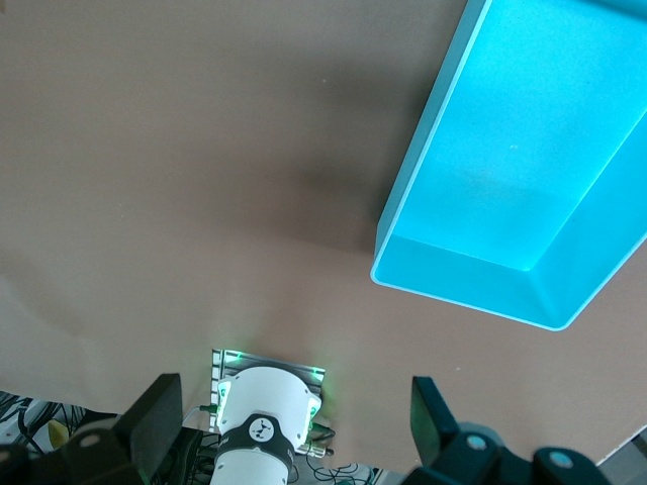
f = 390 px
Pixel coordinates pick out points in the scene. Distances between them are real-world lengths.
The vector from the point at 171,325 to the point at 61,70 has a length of 394 millimetres.
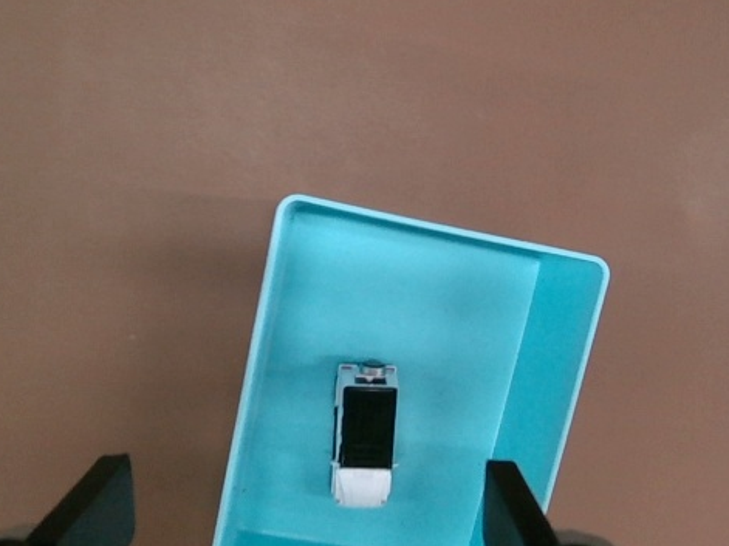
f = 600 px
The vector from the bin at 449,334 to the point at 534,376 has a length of 79 millimetres.
